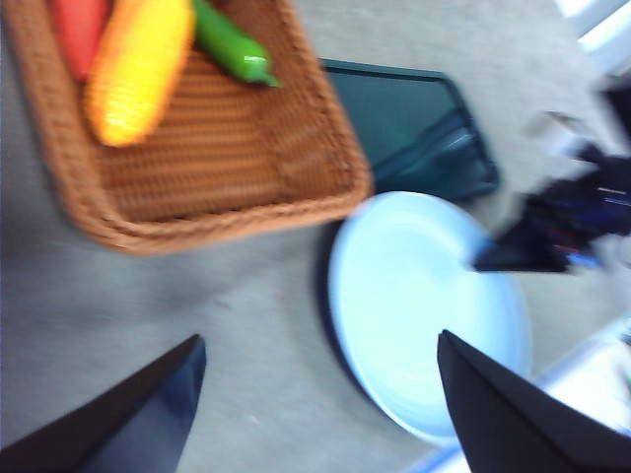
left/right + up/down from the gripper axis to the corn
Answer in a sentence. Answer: It needs 11 cm left and 7 cm up.
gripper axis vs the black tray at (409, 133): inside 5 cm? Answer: No.
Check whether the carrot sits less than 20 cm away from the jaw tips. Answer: No.
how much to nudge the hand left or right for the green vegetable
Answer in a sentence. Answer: My estimate is 7 cm left.
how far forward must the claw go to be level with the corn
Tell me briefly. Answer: Close to 19 cm.
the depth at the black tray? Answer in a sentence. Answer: It's roughly 48 cm from the lens.
